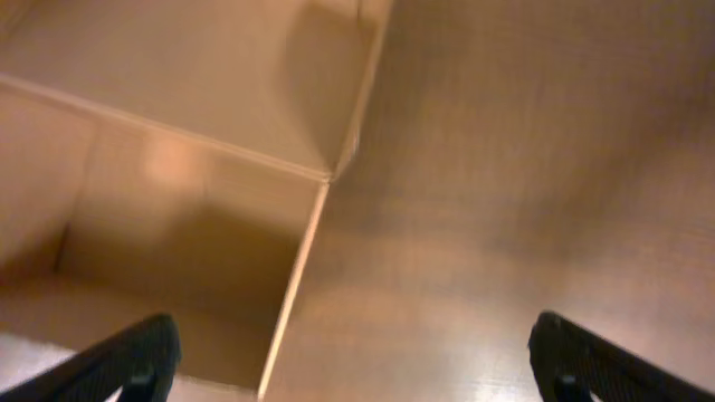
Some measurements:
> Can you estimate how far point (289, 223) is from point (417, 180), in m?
About 0.116m.
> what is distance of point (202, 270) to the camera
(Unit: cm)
The camera is 30.5cm from point (202, 270).
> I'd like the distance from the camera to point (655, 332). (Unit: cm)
34.9cm.
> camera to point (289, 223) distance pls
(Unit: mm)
309mm or so.
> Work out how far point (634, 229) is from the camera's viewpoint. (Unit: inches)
The depth is 13.4in.
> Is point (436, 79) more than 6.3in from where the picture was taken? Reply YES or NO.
YES
